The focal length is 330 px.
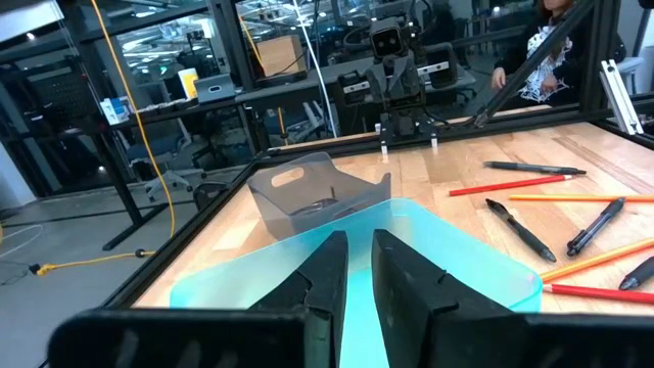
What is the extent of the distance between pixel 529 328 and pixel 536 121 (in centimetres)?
77.2

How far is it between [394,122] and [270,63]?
659 millimetres

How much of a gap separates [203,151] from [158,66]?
1.003m

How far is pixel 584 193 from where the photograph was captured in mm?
427

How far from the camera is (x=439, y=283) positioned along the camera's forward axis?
2.67 inches

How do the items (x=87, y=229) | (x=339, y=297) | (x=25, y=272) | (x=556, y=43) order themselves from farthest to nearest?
(x=87, y=229)
(x=25, y=272)
(x=556, y=43)
(x=339, y=297)

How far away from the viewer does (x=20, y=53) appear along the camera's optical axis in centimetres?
273.9

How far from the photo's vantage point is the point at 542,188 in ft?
1.503

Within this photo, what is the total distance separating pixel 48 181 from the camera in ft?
12.405

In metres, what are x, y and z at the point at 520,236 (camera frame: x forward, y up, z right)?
(0.371, -0.056, 0.215)

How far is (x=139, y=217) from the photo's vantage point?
266.0 centimetres

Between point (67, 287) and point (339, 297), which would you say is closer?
point (339, 297)

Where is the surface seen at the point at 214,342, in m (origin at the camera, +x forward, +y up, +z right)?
(0.035, -0.017, -0.012)

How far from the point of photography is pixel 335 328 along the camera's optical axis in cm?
6.3

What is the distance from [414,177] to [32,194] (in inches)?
193.19

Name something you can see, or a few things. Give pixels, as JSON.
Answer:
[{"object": "person", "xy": [565, 49]}]

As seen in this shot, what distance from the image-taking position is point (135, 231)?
2.614 metres
